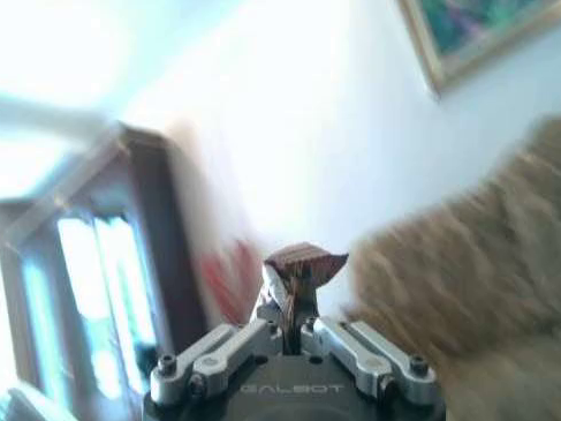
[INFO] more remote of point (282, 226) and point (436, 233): point (282, 226)
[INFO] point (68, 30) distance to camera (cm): 225
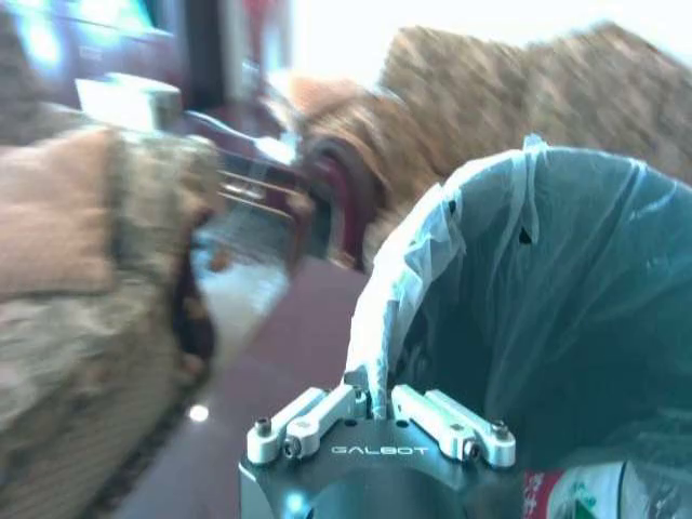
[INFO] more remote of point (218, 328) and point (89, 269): point (218, 328)
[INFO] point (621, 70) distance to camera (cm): 148
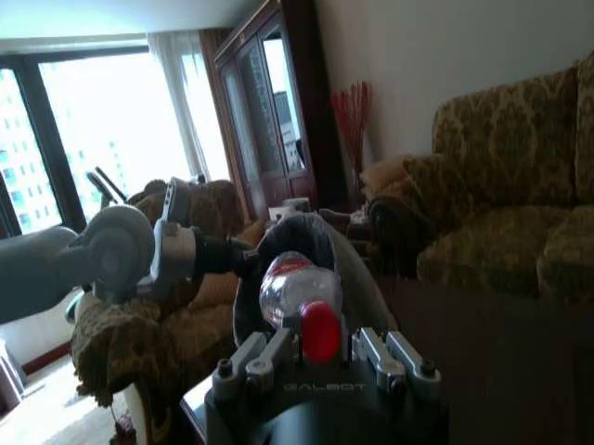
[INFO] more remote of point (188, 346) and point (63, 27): point (63, 27)
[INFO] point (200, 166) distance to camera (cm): 408
